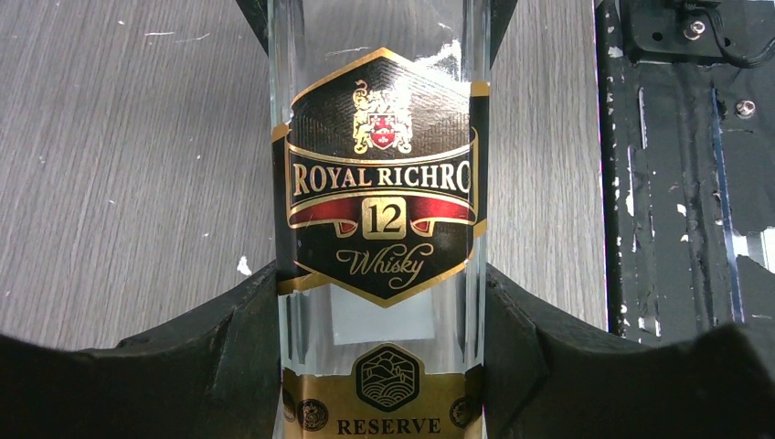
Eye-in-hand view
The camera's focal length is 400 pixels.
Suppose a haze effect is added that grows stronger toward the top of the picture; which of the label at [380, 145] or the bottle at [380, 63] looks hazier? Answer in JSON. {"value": "the bottle"}
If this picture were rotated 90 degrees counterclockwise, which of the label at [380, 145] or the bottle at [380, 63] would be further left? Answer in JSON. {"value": "the bottle"}
